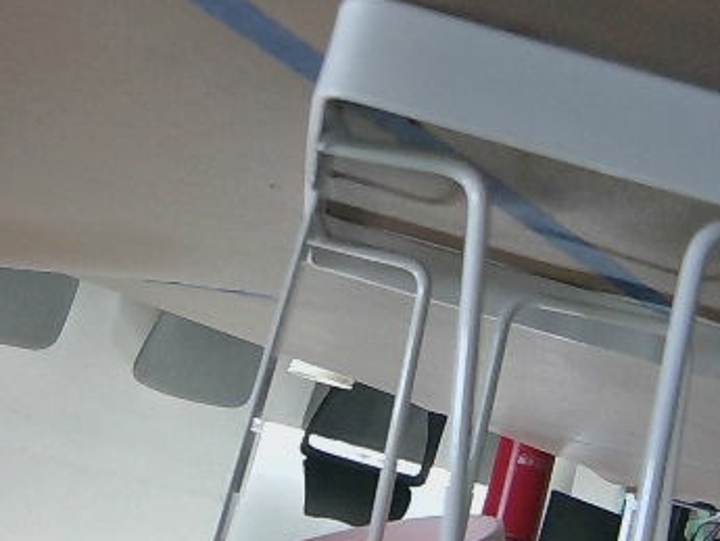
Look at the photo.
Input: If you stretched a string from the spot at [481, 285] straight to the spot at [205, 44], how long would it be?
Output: ~6.0 cm
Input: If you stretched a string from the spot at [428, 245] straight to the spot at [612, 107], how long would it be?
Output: ~12.4 cm
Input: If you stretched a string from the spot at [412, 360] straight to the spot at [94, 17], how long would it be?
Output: ~10.7 cm
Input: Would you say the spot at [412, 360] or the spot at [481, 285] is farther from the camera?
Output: The spot at [412, 360]
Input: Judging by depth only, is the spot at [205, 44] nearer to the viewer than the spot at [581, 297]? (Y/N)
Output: Y
